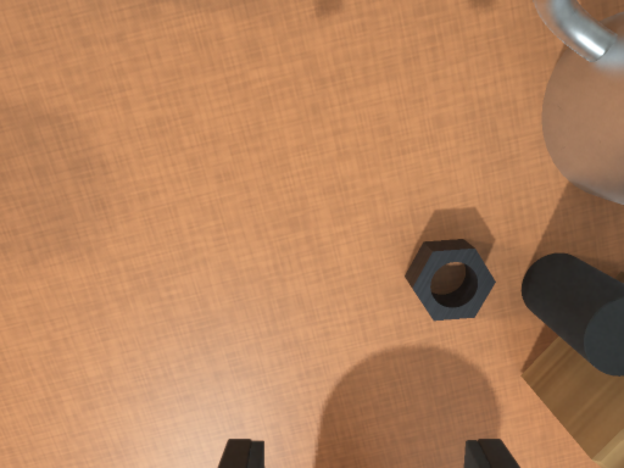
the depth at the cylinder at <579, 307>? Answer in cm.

17 centimetres.

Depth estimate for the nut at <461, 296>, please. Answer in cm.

20 centimetres.

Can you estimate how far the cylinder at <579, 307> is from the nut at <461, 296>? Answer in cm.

4 centimetres.

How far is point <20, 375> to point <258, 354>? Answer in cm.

9 centimetres.

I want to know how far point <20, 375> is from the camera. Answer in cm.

21 centimetres.

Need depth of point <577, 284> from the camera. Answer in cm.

18 centimetres.

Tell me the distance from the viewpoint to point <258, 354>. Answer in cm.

21 centimetres.

